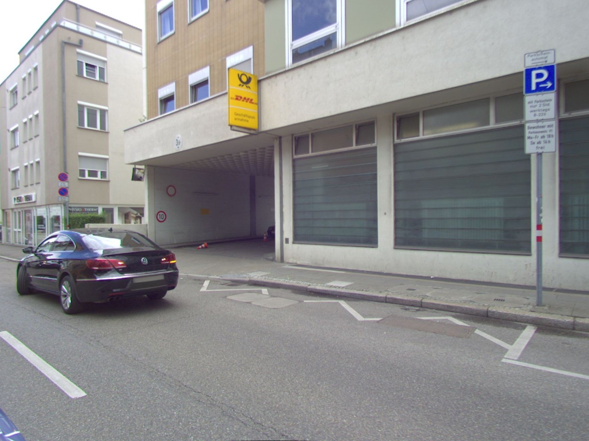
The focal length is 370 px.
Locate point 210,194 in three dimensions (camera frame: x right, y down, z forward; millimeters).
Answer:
(-4765, -1442, 20483)

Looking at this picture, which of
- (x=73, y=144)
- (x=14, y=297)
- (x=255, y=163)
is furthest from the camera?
(x=73, y=144)

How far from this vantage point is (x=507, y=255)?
8.01m

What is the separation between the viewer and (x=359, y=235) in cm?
1034

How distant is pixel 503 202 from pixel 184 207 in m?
15.0

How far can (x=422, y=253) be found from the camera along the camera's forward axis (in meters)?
9.12

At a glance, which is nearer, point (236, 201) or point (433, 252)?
point (433, 252)

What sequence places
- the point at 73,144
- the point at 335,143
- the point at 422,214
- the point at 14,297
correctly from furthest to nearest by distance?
the point at 73,144
the point at 335,143
the point at 422,214
the point at 14,297

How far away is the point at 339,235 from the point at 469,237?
3412 millimetres

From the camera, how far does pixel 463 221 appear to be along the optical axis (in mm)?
8739

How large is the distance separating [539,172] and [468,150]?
1442 mm

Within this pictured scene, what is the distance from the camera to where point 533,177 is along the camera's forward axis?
7.76 meters

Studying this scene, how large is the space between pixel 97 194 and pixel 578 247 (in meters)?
21.2

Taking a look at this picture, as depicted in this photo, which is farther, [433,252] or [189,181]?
[189,181]

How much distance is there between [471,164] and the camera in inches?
335

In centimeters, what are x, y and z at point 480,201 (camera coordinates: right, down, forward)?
(414, -41, 845)

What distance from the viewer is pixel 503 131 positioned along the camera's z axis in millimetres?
8089

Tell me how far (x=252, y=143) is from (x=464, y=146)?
6893 millimetres

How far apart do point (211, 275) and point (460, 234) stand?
6569mm

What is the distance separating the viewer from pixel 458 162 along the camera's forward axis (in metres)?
8.59

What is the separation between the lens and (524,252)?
7902mm

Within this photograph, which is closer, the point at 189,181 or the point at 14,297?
the point at 14,297

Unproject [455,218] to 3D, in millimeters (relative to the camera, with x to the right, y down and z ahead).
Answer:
(3721, -57, 8779)
